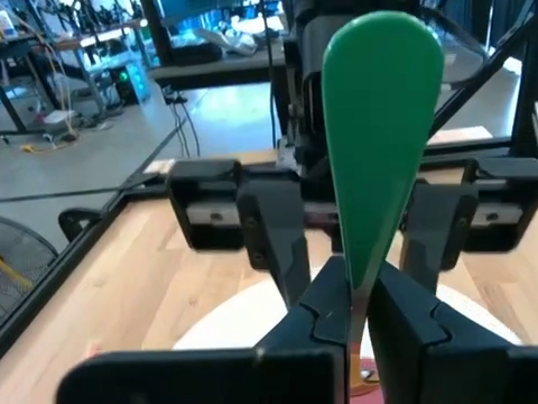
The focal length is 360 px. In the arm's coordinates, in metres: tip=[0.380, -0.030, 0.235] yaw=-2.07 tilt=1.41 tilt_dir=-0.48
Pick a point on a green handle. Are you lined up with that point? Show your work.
Green handle: at (350, 269)
Going straight down, the gripper lands: below the picture
Error right in the picture ≈ -0.001 m
Error up in the picture ≈ -0.022 m, ignoring height (the point only appears above the landing spot because of the viewpoint)
Picture right, in the arm's axes = (cos(yaw), sin(yaw)) = (cos(-2.07), sin(-2.07)) = (-0.479, -0.878)
Picture up, in the arm's axes = (-sin(yaw), cos(yaw)) = (0.878, -0.479)
Move = error right × picture right + error up × picture up = -0.001 × (-0.479, -0.878) + (-0.022) × (0.878, -0.479) = (-0.019, 0.011) m
Goal = tip + move = (0.380, -0.030) + (-0.019, 0.011) = (0.361, -0.019) m
Distance to move = √((-0.019)² + 0.011²) = 0.022 m
Lined up (within 0.02 m)? 0.022 ≥ 0.02, so no
